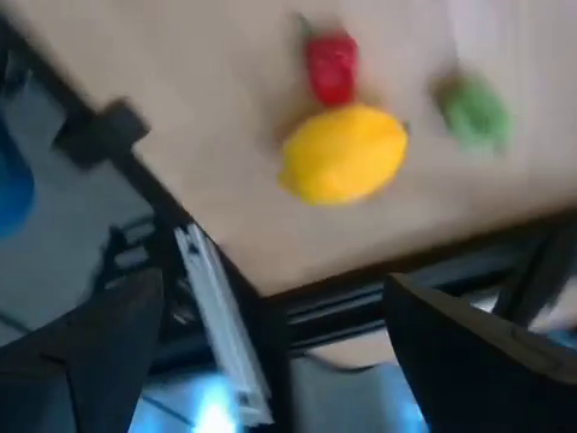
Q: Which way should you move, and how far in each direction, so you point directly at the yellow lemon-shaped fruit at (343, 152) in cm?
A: Right: 3.9 cm, up: 1.9 cm
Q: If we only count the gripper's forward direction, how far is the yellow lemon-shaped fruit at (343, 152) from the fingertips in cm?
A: 9.3 cm
